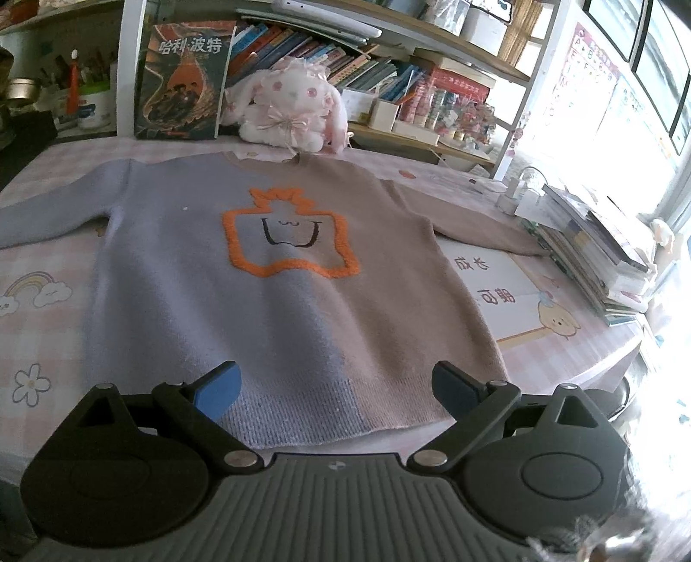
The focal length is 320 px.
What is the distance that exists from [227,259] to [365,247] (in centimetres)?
15.2

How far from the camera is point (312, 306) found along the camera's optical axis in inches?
10.10

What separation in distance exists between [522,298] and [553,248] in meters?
0.253

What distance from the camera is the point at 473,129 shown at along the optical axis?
0.730 metres

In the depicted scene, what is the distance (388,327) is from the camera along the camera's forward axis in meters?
0.274

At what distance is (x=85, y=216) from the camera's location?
27.7 cm

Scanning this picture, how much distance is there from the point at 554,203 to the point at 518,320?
323mm

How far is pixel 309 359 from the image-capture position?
21.9cm

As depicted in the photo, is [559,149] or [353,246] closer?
[353,246]

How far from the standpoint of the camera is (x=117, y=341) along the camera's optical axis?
19.2 cm

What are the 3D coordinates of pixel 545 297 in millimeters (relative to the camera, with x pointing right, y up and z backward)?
(314, -14, -405)

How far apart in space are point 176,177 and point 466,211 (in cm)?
47.5

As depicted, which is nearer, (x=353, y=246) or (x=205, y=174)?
(x=353, y=246)

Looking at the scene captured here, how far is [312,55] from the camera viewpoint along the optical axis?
0.554 metres

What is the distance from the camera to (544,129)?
1.038 meters

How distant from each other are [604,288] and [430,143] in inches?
20.55

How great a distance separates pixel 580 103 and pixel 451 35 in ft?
3.378

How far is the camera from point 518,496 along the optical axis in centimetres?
4.0

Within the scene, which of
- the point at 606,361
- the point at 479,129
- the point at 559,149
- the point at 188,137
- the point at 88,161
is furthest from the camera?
the point at 559,149

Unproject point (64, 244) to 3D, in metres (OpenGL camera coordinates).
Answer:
(-0.289, 0.046, -0.255)

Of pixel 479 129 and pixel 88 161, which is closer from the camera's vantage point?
pixel 88 161

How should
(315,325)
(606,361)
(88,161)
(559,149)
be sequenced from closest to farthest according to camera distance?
1. (315,325)
2. (606,361)
3. (88,161)
4. (559,149)

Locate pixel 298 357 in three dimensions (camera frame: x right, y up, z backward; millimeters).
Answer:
(-25, -49, -221)
